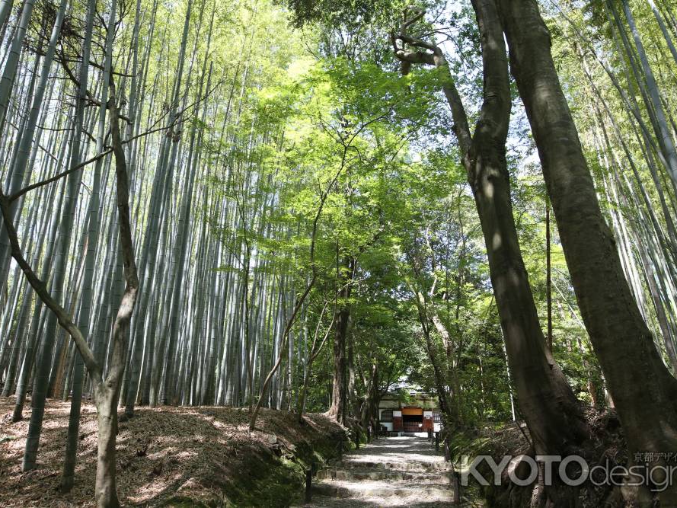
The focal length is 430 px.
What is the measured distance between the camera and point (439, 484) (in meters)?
5.09

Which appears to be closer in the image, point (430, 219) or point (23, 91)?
point (23, 91)

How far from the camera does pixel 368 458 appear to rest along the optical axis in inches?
306

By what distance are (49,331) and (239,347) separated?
4.34m

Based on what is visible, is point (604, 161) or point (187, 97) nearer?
point (604, 161)

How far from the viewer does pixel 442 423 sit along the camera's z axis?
9.86 meters

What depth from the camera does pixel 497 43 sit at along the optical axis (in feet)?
11.0

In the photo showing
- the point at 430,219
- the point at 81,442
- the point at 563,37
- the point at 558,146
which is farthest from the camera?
the point at 430,219

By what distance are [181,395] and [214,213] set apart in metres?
3.14

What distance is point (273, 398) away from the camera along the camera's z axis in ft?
30.6

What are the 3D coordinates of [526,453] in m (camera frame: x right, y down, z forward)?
(1.37, 1.45, 3.19)

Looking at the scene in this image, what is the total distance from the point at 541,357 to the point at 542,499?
2.91 feet

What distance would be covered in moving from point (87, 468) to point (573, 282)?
387 cm

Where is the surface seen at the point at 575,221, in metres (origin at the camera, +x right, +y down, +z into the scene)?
(1.23, -0.17, 2.29)

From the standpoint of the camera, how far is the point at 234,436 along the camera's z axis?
4.95 meters

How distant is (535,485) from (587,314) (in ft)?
4.85

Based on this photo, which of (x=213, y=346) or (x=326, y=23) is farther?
(x=213, y=346)

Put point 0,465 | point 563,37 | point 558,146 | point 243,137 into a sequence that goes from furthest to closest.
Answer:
point 243,137, point 563,37, point 0,465, point 558,146

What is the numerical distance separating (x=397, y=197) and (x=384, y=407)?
20.7 meters

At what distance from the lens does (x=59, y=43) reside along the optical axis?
357cm

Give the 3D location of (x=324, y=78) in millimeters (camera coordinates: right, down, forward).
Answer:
(-176, -2091, 5142)

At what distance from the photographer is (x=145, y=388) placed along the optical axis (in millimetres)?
5820

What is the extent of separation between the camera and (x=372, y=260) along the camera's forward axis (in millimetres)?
8567
